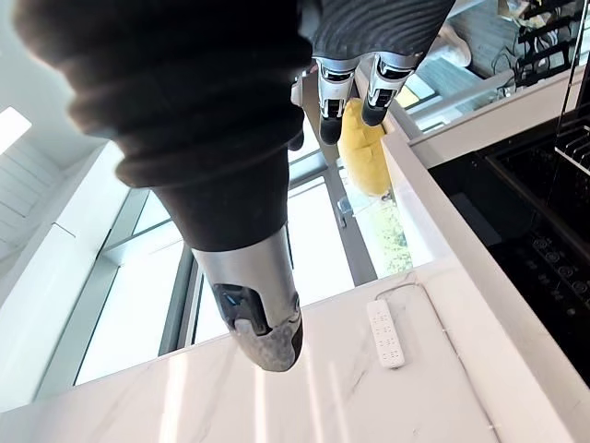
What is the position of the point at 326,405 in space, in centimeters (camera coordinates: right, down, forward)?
(11.3, 51.0, 82.3)

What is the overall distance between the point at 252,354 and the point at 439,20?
128 mm

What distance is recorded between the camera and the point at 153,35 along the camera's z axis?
0.04 meters

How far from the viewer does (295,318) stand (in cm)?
8.3

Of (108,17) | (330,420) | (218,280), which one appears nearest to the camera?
(108,17)

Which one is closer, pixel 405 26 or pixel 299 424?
pixel 405 26

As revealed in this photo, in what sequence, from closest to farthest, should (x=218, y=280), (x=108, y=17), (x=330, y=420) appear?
(x=108, y=17), (x=218, y=280), (x=330, y=420)

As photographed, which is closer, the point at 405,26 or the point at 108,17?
the point at 108,17

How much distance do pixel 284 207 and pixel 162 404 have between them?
109.9 cm

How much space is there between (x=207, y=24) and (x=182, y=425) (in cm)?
107.4

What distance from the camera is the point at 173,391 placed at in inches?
36.61

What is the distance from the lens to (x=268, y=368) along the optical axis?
0.09 metres

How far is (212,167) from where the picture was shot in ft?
0.18

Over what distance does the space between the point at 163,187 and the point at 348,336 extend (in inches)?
38.43

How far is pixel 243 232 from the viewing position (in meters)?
0.07

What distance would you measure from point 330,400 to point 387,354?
0.22 m

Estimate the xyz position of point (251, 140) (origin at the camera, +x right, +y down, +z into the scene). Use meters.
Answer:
(-0.007, -0.018, 0.055)

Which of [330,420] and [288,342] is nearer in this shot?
[288,342]

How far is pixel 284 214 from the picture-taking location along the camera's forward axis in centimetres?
7.2

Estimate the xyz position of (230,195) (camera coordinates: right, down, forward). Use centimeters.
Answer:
(-1.2, -0.8, 5.9)

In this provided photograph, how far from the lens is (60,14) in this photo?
4.0cm

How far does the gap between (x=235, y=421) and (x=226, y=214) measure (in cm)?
94.5

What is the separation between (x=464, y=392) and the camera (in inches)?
25.28
